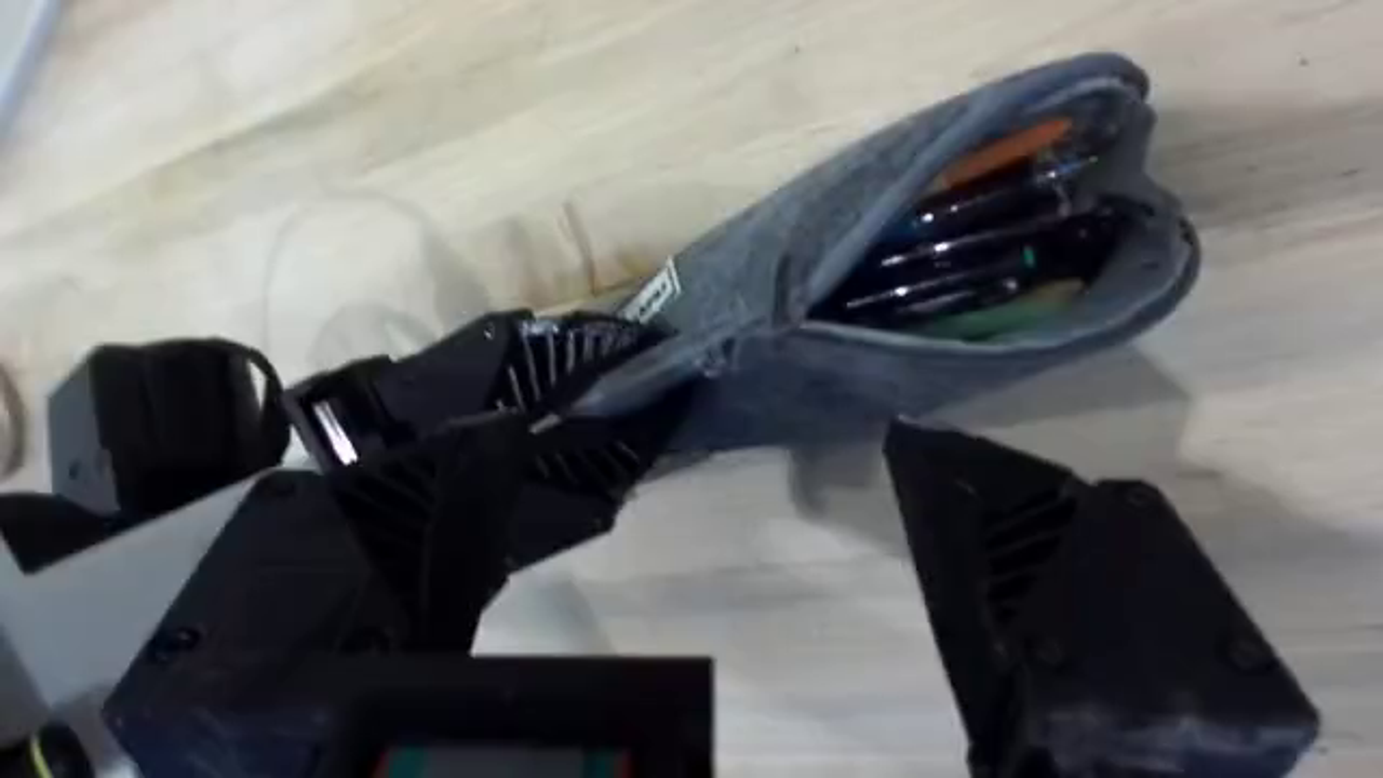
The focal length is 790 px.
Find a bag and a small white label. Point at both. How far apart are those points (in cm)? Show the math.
Bag: pixel (813, 381), depth ≈ 26.6 cm
Small white label: pixel (660, 290), depth ≈ 31.0 cm
Difference across the image ≈ 6.4 cm
Depth difference = 31.0 - 26.6 = 4.4 cm
Straight-line distance = √(difference across the image² + depth difference²) = √(6.4² + 4.4²) = 7.8 cm
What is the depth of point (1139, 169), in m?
0.257
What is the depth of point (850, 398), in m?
0.274
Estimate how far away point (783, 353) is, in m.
0.254
